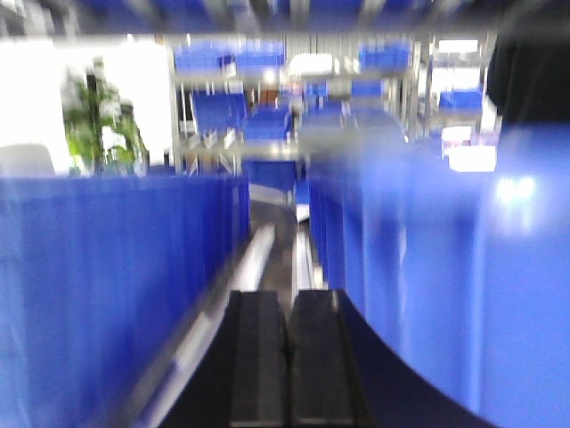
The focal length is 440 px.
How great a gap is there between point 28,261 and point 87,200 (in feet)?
0.213

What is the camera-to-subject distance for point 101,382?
12.56 inches

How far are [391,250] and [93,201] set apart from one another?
20.1 centimetres

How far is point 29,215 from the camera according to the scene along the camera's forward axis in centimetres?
23.8

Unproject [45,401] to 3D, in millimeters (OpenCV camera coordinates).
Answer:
(-136, 117, 255)

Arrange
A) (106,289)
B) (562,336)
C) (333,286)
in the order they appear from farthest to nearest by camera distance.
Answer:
1. (333,286)
2. (106,289)
3. (562,336)

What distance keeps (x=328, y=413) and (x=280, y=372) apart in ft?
0.042

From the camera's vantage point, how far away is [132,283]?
368mm

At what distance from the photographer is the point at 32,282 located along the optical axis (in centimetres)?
24.2

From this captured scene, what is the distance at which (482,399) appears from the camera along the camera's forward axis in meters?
0.227

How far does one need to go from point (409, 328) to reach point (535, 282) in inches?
2.47

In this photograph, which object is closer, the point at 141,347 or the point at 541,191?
the point at 541,191

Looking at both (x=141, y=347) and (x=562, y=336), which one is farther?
(x=141, y=347)

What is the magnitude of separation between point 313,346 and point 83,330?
0.251m

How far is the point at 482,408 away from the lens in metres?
0.226

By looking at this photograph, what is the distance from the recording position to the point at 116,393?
337 millimetres

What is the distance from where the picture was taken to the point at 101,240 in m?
0.317

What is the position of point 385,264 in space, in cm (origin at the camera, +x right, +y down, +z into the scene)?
(5.4, 3.5, 23.1)

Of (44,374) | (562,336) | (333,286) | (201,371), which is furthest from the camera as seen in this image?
(333,286)

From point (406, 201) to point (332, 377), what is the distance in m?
0.148

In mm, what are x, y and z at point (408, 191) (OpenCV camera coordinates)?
(62, -3, 216)

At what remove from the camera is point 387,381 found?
78 millimetres

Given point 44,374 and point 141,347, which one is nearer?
point 44,374
